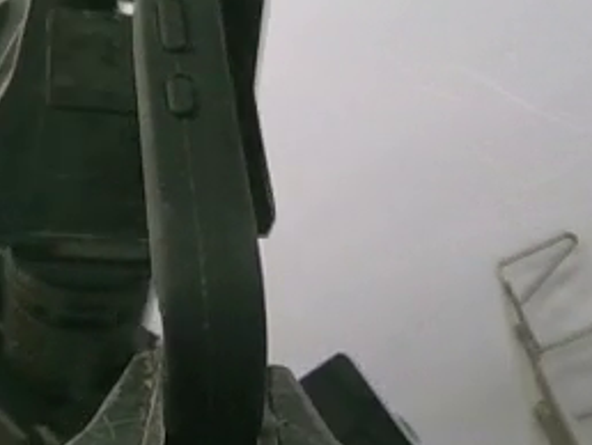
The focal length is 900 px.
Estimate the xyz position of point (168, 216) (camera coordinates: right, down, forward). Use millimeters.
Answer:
(-16, -1, 111)

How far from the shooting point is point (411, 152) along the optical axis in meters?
0.71

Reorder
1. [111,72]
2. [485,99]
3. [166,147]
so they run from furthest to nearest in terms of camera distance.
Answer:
[485,99] > [111,72] > [166,147]

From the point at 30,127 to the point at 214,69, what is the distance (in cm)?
12.5

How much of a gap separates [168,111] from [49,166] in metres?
0.14

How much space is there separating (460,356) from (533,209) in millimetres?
133

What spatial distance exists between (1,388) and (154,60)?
0.26 m

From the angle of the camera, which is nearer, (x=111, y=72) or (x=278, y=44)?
(x=111, y=72)

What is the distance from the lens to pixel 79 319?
11.65 inches

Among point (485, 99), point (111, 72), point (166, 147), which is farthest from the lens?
point (485, 99)

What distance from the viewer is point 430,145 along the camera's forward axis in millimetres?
711

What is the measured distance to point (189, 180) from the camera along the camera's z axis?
4.46 inches

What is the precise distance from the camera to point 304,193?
73.1cm

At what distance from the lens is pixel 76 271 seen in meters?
0.27

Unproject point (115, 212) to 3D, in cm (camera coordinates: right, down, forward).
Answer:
(-5.2, -0.3, 25.5)

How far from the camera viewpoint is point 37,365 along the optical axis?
1.055 feet

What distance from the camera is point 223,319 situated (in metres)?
0.11

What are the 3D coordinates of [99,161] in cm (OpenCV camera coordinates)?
(-5.7, -1.7, 25.8)

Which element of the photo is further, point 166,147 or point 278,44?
point 278,44

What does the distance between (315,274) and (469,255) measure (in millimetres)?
124

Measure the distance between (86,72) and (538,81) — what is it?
0.49 metres

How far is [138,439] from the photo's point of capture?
10.2 cm
